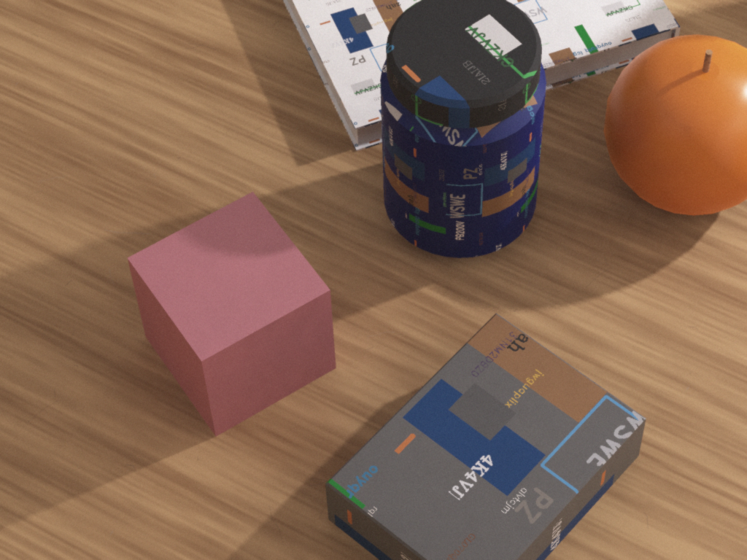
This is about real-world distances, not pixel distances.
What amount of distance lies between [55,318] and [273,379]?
9.5cm

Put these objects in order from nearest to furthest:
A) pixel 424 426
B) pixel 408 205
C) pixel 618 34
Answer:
pixel 424 426
pixel 408 205
pixel 618 34

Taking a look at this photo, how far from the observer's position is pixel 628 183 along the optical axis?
2.326 feet

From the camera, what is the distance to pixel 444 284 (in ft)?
2.333

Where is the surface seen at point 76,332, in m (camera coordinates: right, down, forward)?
(-0.113, 0.020, 0.702)

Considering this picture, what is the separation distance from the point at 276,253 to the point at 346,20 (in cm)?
15.1

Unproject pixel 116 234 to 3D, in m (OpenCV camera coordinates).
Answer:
(-0.101, -0.018, 0.728)

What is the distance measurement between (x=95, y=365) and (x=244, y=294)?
8.0 centimetres

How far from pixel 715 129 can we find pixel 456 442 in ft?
0.499

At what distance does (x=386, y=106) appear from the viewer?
2.183 feet

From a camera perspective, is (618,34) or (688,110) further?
(618,34)

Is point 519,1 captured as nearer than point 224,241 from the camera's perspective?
No

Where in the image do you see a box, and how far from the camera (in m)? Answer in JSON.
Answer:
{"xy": [486, 457], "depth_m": 0.636}

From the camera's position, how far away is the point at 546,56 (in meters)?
0.755

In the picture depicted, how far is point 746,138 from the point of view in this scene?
680mm

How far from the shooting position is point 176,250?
65.9 cm

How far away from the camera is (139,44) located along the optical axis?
30.86 inches

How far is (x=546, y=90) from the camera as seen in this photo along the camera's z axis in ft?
2.506
